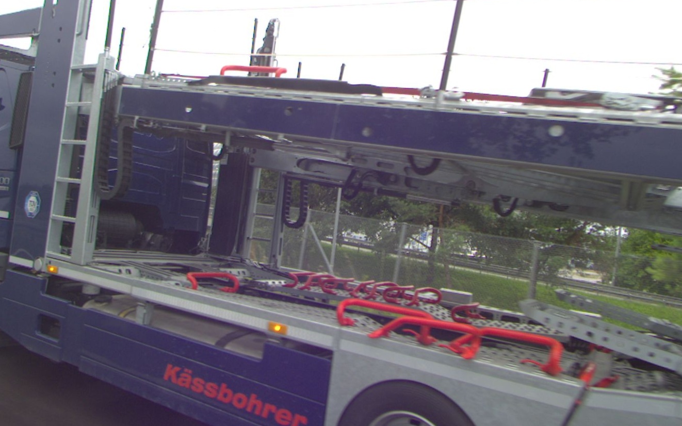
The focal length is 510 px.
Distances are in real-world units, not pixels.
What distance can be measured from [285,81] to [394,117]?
2.46 feet

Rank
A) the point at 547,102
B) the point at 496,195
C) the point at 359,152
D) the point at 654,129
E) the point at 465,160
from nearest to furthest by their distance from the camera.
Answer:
the point at 654,129
the point at 547,102
the point at 465,160
the point at 359,152
the point at 496,195

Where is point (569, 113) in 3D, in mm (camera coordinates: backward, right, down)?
(-2166, 935, -393)

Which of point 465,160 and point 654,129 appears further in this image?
point 465,160

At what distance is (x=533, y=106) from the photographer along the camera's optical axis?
2.24 m

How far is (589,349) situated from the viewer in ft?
11.9

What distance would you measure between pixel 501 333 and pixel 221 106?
8.52 ft

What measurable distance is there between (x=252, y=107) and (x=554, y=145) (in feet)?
5.35

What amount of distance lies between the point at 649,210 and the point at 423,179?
1.87m

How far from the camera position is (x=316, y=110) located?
2.68 m

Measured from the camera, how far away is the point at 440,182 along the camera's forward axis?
4810mm

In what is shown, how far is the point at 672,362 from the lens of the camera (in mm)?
3418

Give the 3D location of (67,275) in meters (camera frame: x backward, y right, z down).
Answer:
(-3.58, -1.99, 0.43)

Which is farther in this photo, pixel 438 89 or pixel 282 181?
pixel 282 181

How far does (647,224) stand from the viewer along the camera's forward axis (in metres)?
4.08

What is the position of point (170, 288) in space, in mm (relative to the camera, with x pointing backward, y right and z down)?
(-3692, -1268, 536)

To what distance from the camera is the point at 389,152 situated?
2627 millimetres

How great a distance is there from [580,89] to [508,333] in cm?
222

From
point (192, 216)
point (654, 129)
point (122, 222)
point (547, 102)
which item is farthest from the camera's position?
point (192, 216)

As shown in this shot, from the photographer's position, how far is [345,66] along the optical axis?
113 inches

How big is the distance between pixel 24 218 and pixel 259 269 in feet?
7.57

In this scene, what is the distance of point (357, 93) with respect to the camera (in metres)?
2.64
